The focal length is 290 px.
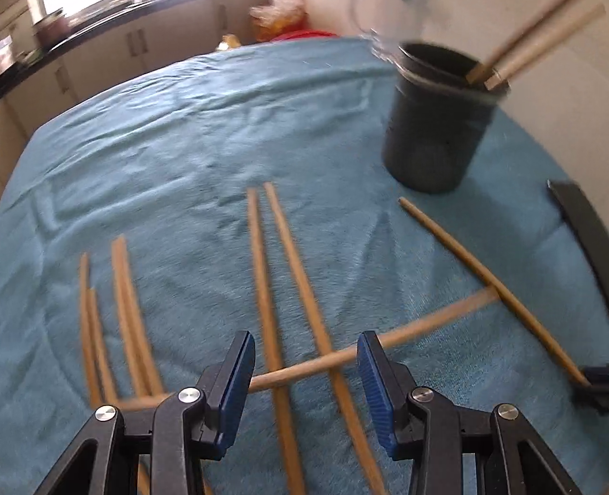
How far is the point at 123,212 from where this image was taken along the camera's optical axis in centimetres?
20.1

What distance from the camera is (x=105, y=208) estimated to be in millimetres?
204

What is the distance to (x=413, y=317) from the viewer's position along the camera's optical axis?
0.158m

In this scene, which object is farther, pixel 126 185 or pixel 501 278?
pixel 126 185

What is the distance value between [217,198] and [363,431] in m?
0.179

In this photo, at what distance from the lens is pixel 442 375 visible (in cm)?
13.8

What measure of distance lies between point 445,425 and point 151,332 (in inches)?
6.16

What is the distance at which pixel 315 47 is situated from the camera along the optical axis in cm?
40.0

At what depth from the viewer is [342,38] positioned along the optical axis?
439 millimetres

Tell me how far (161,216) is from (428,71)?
8.18 inches

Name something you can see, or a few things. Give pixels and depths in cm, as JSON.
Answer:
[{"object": "dark cup", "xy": [441, 123], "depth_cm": 16.3}, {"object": "crosswise chopstick", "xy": [404, 330], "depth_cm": 15.4}, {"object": "blue towel", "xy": [195, 146], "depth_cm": 24.5}]

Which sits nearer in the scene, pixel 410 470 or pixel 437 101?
pixel 410 470

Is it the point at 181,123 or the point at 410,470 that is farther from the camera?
the point at 181,123

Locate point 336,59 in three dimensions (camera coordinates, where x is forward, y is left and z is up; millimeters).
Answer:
(368, -46, 281)

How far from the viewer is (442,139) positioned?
17.3 centimetres

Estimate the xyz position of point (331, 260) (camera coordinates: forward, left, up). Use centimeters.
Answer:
(17.9, -1.7, -0.8)

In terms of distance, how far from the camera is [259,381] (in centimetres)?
13.6

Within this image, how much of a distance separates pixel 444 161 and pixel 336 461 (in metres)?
0.201
